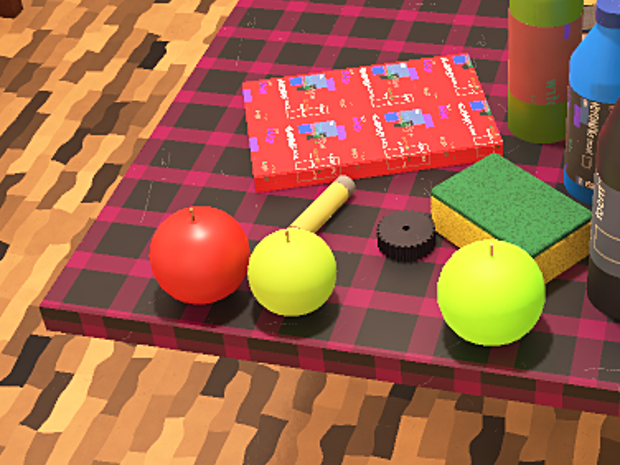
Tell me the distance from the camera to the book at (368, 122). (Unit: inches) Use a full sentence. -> Relative to the camera, the book at (368, 122) sits at a depth of 42.0 inches.
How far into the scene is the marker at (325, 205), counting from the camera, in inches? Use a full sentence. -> The range from the camera to the marker at (325, 205) is 38.8 inches.
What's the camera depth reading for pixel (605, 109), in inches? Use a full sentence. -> From the viewpoint of this photo, pixel (605, 109) is 36.2 inches away.
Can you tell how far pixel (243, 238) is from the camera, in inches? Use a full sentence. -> The depth at pixel (243, 238) is 36.0 inches.
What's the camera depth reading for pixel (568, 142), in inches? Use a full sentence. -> The range from the camera to pixel (568, 142) is 38.2 inches.
